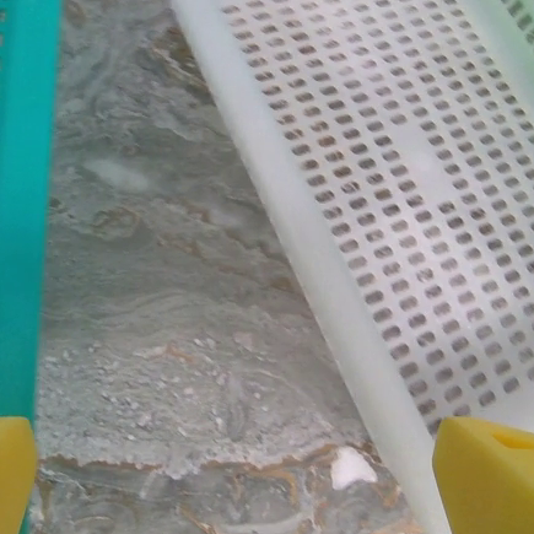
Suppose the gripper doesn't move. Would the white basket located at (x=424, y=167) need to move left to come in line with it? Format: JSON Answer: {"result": true}
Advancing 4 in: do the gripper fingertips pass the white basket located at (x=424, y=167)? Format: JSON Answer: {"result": false}
